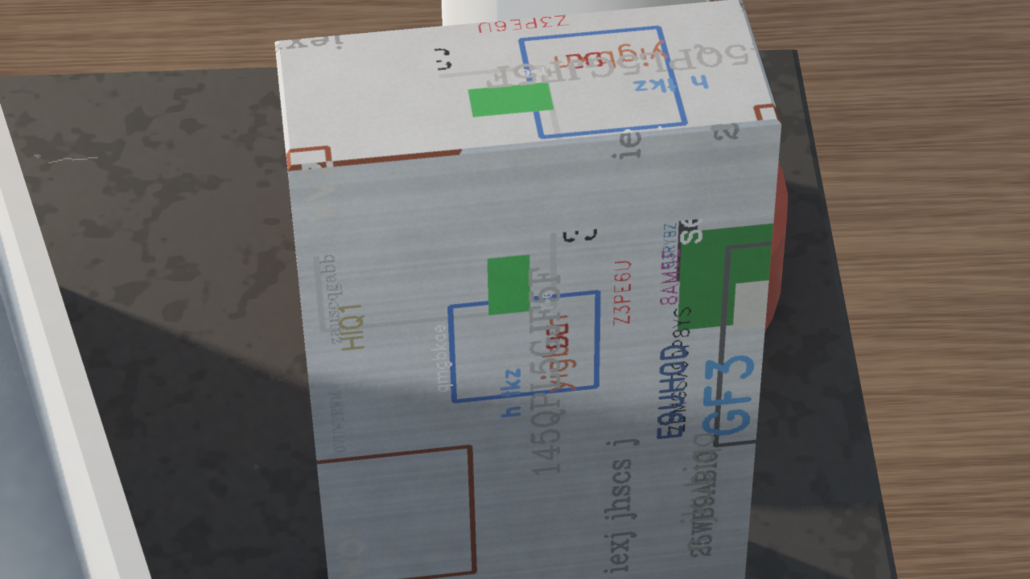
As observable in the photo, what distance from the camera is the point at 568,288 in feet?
1.681

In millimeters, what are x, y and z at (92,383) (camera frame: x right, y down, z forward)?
(-112, 25, 669)

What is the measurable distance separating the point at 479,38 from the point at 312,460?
0.176m

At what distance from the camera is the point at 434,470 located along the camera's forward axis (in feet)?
1.789

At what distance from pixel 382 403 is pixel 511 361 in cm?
2.9

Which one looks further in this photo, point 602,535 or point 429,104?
point 602,535

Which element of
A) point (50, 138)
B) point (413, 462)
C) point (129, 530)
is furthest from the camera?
point (50, 138)

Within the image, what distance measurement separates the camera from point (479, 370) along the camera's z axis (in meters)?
0.526

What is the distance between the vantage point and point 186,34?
1.986 metres

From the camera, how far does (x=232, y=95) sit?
754 millimetres

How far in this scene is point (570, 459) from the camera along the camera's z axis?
21.60 inches

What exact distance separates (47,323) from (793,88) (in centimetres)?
30.4

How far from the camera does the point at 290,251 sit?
0.705 meters

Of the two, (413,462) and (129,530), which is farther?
(413,462)

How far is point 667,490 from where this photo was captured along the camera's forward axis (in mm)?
560

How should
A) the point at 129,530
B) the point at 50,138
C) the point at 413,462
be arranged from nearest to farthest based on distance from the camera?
the point at 129,530 < the point at 413,462 < the point at 50,138

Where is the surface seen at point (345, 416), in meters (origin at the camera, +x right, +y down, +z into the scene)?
(-0.035, 0.026, 0.530)

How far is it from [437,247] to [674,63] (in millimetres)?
59

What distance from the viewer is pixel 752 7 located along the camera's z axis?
2002 millimetres

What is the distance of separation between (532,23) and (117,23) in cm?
152.7

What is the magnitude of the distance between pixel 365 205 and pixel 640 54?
0.063 meters

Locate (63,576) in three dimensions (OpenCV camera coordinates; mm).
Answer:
(-110, 70, 619)
